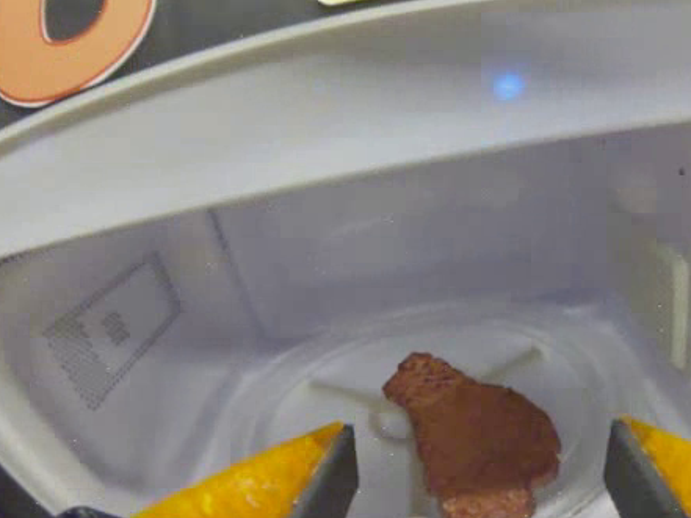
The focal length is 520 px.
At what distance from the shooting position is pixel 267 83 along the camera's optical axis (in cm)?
9.5

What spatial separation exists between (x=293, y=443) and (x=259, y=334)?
0.859ft

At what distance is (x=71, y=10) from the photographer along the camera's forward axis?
459 millimetres

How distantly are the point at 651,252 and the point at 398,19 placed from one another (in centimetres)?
20.1

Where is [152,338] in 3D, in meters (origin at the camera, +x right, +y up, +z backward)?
(-0.118, -0.054, -0.288)

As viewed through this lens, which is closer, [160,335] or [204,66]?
[204,66]

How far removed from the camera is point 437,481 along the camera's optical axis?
0.224 meters

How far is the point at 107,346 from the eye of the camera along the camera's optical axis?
0.800 feet

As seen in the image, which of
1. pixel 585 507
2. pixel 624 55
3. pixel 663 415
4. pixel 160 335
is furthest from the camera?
pixel 160 335

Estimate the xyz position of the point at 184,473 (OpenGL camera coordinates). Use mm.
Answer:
(-98, -136, -256)

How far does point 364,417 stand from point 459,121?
0.820ft

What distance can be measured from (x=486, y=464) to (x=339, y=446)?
0.119m

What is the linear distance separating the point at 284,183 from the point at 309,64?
2.8cm

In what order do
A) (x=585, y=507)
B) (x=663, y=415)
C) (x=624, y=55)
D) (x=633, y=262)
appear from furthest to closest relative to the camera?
(x=633, y=262) → (x=663, y=415) → (x=585, y=507) → (x=624, y=55)

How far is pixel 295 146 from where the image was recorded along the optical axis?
100mm

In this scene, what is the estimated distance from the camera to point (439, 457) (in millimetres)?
237

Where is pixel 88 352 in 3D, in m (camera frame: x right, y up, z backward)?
(-0.131, -0.053, -0.227)

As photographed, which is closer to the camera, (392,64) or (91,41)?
(392,64)

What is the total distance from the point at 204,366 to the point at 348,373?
0.100 m

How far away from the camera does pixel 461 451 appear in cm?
23.5

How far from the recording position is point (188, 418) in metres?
0.288

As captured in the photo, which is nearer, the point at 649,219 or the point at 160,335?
the point at 649,219

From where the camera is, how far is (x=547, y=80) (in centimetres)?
8.7
